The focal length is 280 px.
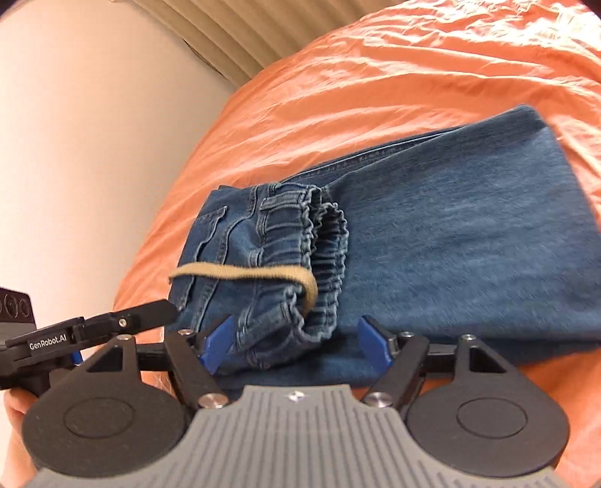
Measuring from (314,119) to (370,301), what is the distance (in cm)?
33.9

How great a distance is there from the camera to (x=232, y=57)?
56.11 inches

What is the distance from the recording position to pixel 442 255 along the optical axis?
187mm

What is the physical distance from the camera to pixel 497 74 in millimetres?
222

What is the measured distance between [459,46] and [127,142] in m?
1.404

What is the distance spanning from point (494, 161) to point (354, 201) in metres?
0.145

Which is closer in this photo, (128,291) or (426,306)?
(426,306)

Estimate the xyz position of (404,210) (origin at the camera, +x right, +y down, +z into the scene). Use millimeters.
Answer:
(93, -36, 230)

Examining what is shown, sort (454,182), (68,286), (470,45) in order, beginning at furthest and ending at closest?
(68,286) → (470,45) → (454,182)

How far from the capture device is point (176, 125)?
1.345 meters

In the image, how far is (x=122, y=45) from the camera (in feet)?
3.443

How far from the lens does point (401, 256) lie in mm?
210

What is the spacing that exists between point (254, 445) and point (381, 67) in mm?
531

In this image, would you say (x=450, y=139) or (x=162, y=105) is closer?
(x=450, y=139)

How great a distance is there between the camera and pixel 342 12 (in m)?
1.047

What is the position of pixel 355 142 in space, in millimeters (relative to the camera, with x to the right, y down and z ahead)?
(72, -134, 322)

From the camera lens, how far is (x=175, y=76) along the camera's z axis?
4.363 ft

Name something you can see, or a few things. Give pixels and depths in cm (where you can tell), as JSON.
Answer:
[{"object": "jeans", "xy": [469, 240], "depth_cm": 17.8}, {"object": "orange bed cover", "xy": [413, 75], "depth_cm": 29.8}, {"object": "drawstring", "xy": [244, 274]}, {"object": "pale wall", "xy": [94, 149], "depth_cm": 100.5}]
